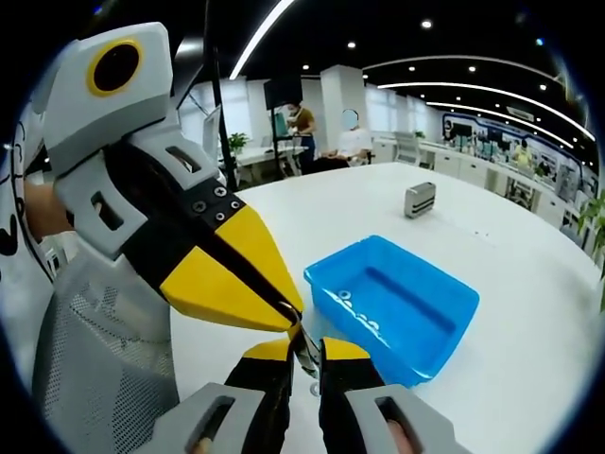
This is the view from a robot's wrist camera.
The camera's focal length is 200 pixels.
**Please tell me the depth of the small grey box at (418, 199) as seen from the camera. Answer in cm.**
39.1 centimetres

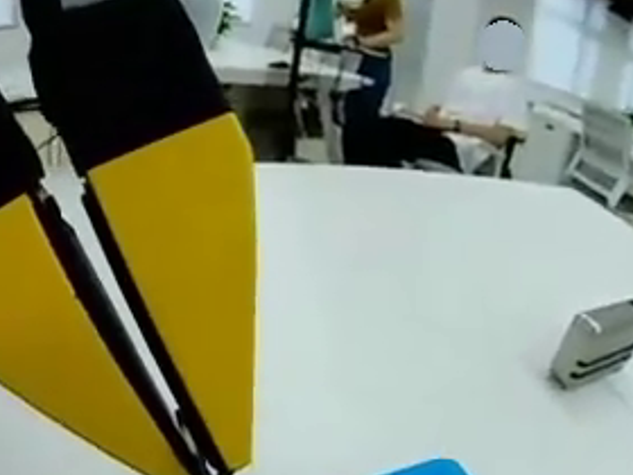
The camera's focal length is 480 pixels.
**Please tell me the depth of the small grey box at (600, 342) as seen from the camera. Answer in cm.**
35.1 centimetres

